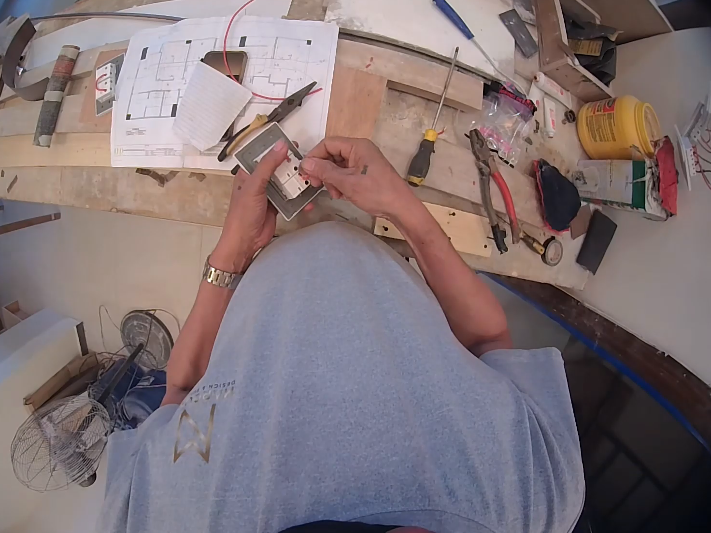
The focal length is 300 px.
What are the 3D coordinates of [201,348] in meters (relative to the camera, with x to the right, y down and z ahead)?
(-0.206, 0.113, 0.351)

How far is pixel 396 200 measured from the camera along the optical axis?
1.056ft

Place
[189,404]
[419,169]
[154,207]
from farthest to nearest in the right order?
[154,207] > [419,169] > [189,404]

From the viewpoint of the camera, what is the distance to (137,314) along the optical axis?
4.708 feet

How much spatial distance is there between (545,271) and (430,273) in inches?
18.62

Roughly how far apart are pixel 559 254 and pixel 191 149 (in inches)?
32.94

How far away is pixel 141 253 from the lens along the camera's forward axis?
146.1 cm

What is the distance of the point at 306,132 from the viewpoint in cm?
43.7

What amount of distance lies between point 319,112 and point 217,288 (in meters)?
0.314

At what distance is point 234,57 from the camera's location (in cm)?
37.5

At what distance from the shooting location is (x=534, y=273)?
2.090 ft

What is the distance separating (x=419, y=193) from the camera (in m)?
0.540

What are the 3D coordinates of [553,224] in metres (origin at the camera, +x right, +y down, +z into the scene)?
(0.440, -0.088, 0.542)

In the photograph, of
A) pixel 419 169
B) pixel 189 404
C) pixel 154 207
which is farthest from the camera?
pixel 154 207

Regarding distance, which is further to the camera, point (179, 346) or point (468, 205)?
point (468, 205)

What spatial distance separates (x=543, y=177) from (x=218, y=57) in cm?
66.1

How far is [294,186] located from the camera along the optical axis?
1.223ft

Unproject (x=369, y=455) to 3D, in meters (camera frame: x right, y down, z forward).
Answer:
(0.012, 0.124, 0.166)

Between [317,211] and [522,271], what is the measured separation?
19.36 inches

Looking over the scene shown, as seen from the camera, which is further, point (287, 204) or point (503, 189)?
point (503, 189)

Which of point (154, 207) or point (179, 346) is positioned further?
point (154, 207)

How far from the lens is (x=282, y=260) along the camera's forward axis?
33.7 centimetres

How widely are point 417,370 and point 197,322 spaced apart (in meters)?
0.288
